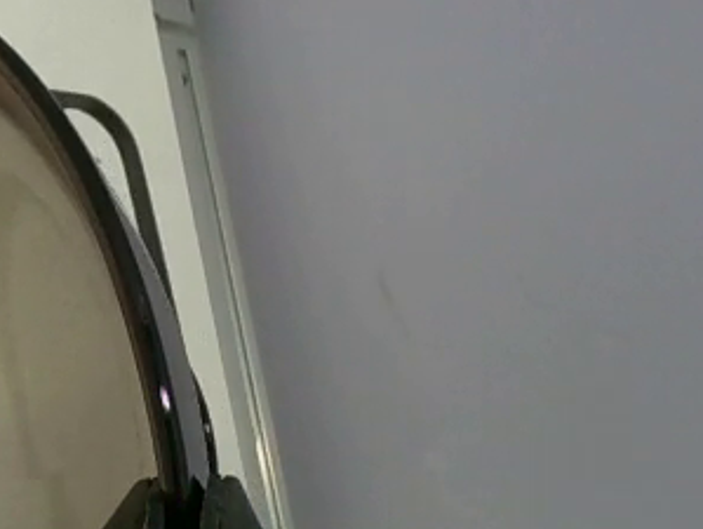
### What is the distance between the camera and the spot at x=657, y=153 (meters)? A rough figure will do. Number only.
0.46

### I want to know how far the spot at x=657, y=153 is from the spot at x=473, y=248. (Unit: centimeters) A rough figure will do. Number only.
10

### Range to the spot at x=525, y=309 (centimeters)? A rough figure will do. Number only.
49

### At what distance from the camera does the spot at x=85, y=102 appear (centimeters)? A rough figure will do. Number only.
36

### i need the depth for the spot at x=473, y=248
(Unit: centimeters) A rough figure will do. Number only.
51

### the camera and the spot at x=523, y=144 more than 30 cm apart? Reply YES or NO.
YES

